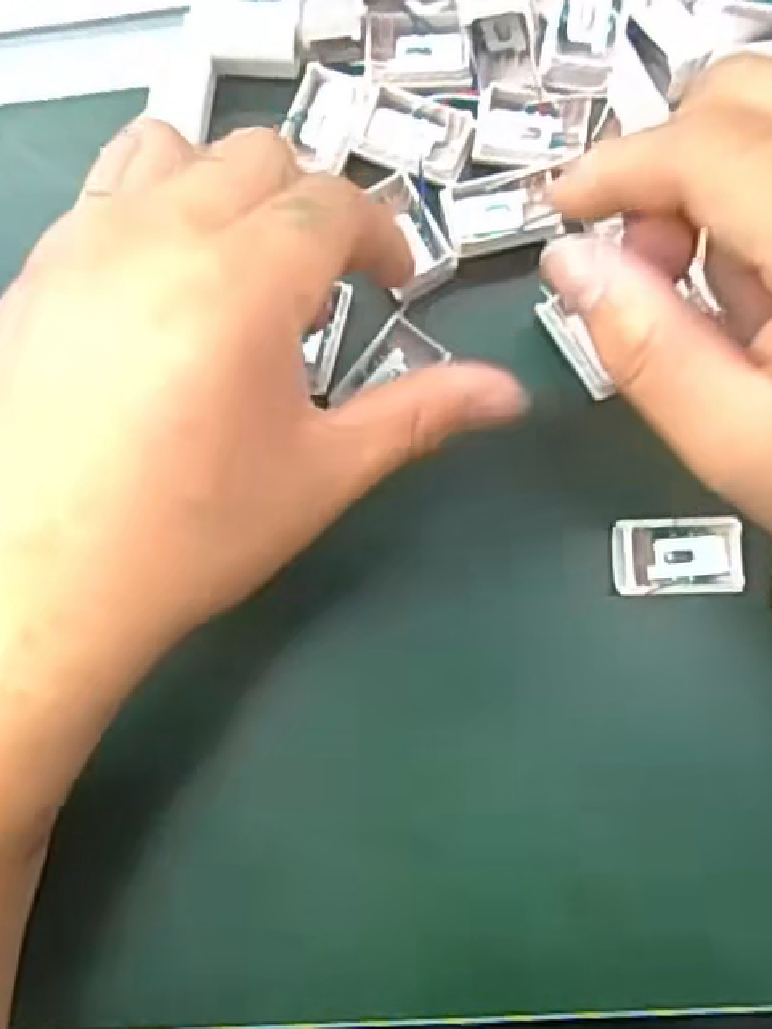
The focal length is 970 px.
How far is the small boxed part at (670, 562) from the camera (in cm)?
28.1
